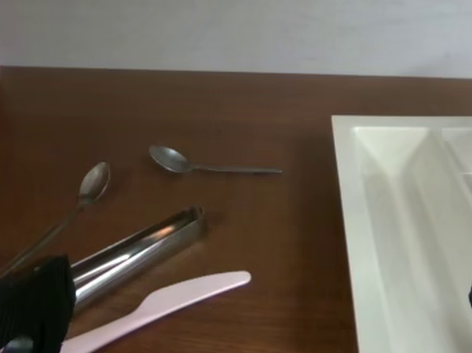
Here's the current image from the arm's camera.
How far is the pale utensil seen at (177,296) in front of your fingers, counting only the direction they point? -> 13.9 centimeters
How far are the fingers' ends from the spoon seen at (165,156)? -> 34.4 centimeters
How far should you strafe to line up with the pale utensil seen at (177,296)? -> Left 6.8 centimeters
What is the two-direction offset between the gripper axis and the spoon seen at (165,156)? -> Left 11.0 centimeters and down 14.0 centimeters
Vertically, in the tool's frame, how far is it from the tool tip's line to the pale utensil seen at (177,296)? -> Down 16.1 centimeters
